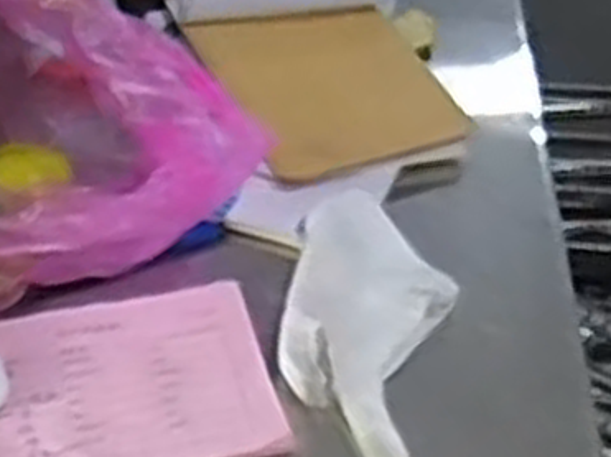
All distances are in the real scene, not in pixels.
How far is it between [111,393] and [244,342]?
0.080 metres

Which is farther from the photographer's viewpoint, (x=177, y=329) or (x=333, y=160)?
(x=333, y=160)

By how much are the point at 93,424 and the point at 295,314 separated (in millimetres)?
125

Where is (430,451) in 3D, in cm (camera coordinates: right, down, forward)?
(6.4, 11.4, 66.2)

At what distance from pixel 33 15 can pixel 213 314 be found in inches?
8.07

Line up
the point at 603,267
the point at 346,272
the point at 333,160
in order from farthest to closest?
1. the point at 603,267
2. the point at 333,160
3. the point at 346,272

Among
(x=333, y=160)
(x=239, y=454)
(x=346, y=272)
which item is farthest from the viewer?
(x=333, y=160)

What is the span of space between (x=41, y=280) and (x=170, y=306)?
0.247 feet

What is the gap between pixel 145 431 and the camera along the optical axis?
662 mm

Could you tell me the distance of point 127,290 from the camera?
75.6 centimetres

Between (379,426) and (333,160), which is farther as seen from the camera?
(333,160)

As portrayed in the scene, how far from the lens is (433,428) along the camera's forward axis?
2.204ft

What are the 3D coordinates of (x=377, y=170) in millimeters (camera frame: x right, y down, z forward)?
(46, -38, 819)

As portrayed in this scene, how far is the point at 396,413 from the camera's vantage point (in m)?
0.675

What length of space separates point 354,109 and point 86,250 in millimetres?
237

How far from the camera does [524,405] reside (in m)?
0.682

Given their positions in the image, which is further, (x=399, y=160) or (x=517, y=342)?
(x=399, y=160)

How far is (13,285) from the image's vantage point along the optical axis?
708 mm

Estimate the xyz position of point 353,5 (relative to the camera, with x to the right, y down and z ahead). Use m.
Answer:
(0.035, -0.165, 0.938)

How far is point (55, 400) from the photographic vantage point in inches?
26.69

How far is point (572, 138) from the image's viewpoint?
131.3 cm

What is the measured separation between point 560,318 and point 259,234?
0.599ft

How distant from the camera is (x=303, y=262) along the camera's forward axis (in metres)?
0.734
